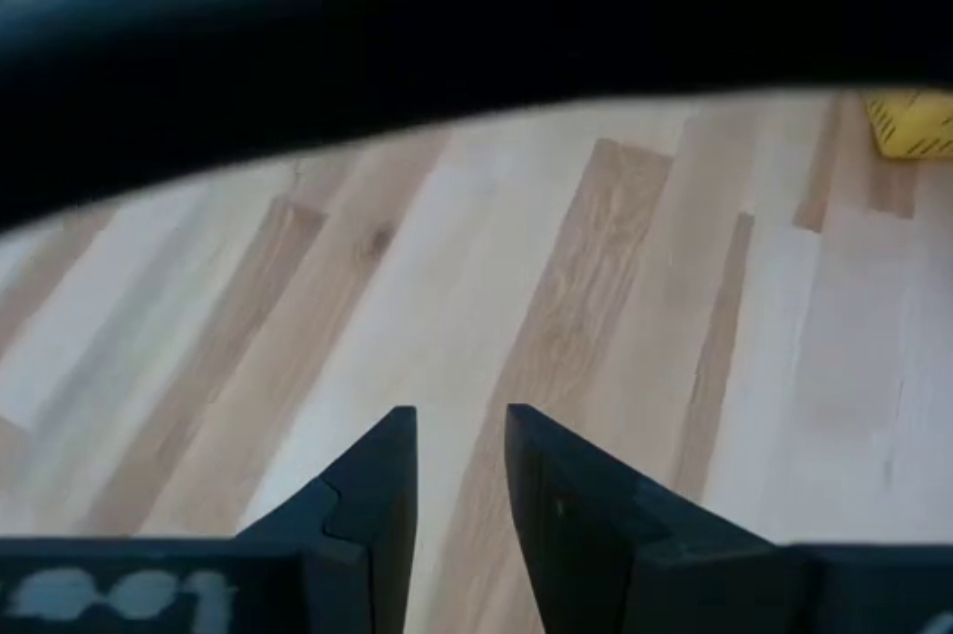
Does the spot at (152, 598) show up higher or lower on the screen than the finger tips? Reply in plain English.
The spot at (152, 598) is lower in the picture.
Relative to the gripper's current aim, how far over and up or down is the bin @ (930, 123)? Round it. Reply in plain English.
The horizontal and vertical correction to target the bin @ (930, 123) is 27cm right and 5cm up.
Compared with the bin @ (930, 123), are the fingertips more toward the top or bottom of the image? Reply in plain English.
The fingertips are closer to the bottom edge than the bin @ (930, 123).
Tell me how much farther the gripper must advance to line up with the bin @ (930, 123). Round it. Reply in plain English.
For the fingertips to be even with the bin @ (930, 123), the arm must advance 24cm.
